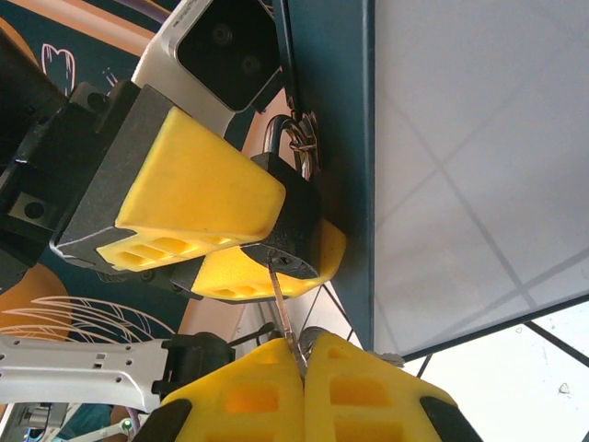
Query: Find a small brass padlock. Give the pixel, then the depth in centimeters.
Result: The camera can't see the small brass padlock from here.
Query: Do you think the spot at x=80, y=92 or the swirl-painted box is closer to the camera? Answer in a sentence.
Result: This photo doesn't show any swirl-painted box.
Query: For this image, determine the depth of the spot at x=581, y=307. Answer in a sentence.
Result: That's 17.8 centimetres.
